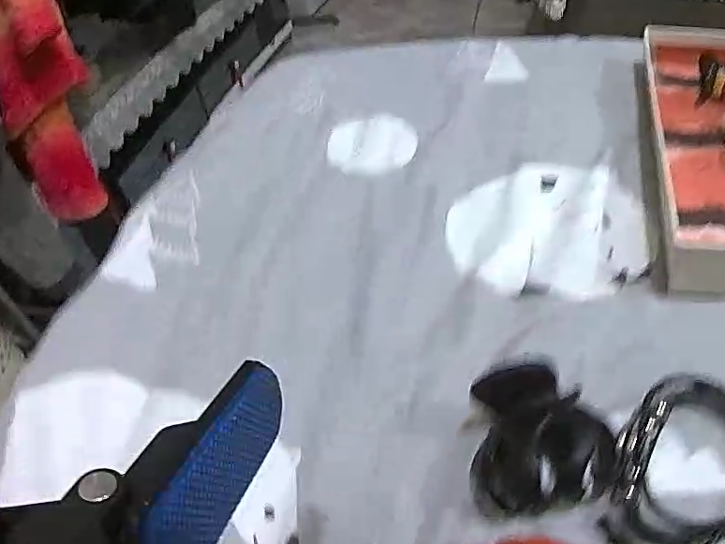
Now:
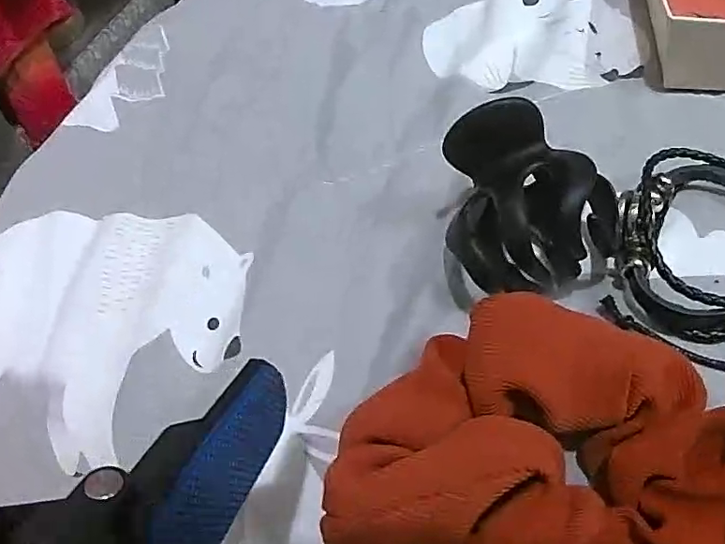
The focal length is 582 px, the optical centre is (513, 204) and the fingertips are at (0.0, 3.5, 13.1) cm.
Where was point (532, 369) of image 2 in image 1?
out of view
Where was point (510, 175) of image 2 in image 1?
[526, 422]
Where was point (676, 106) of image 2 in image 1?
[678, 315]
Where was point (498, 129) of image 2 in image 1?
[518, 382]
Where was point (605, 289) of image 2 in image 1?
[602, 508]
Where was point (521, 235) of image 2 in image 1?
[533, 473]
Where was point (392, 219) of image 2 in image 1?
[422, 428]
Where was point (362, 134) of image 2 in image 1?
[391, 330]
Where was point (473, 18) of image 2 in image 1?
[493, 203]
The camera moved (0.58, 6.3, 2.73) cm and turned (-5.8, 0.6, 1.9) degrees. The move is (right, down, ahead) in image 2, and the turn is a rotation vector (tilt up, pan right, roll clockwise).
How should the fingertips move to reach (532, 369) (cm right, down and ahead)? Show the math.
In image 1: out of view, so can't triangulate
Depth ~ 11.8 cm
Right of the camera ~ 0.4 cm
Down from the camera ~ 3.5 cm
Offset = (right, down, depth) - fingertips = (0.4, 3.5, 11.8) - (0.0, 3.5, 13.1) = (0.4, 0.0, -1.3) cm
Between the fingers? yes
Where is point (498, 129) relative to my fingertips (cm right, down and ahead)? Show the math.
In image 1: (518, 382)
Lens distortion: small
With the camera's turn undone = (518, 382) rotated by (5.8, -0.6, -1.9) degrees = (517, 319)
Parallax in y = 319 - 129 = 190 px
Pixels from centre = 319 - 204 = 115 px
Depth = (focal length * move down - pixels from centre * move ahead) / parallax = (582 * 6.3 - 115 * 2.73) / 190 = (3666.6 - 313.95) / 190 = 3352.65 / 190 = 17.6 cm
Right of the camera = (x - centre x) * depth / focal length = (498 - 513) * 17.6 / 582 = -0.5 cm
Down from the camera = (y - centre y) * depth / focal length = (129 - 204) * 17.6 / 582 = -2.3 cm
Offset = (right, down, depth) - fingertips = (-0.5, -2.3, 17.6) - (0.0, 3.5, 13.1) = (-0.5, -5.8, 4.5) cm
Between the fingers? no
